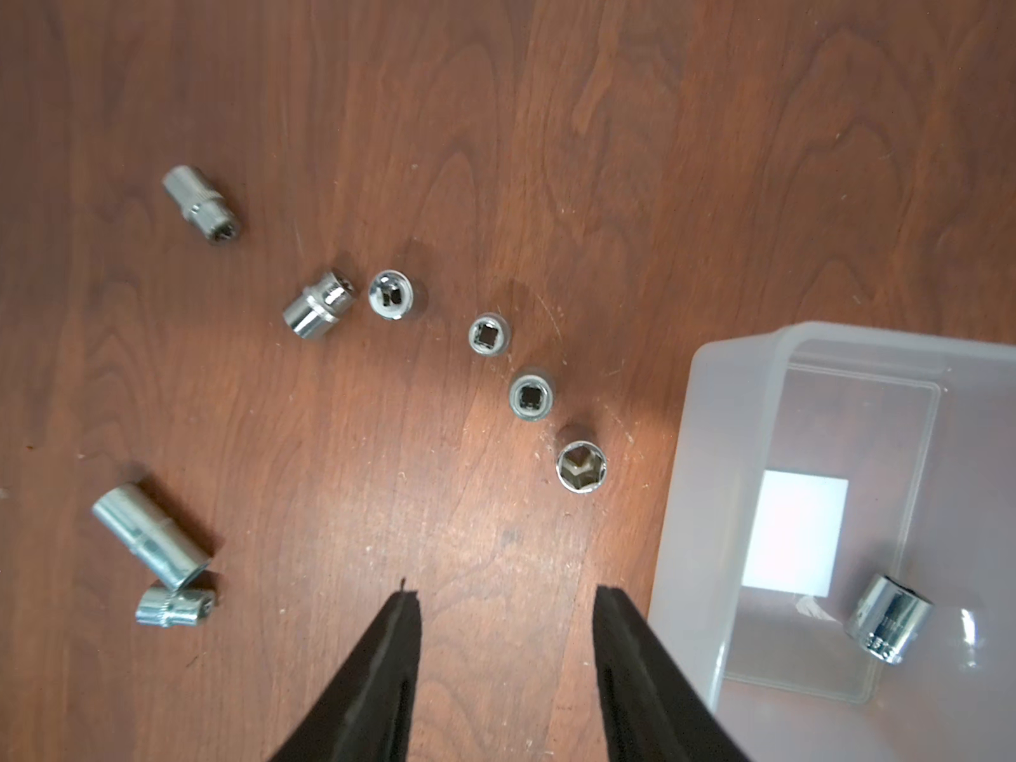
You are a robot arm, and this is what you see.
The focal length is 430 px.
the hex socket near (143,528) length estimate: 1.9in
spatial distance the translucent storage box near (943,461) to the hex socket near (143,528): 12.7in
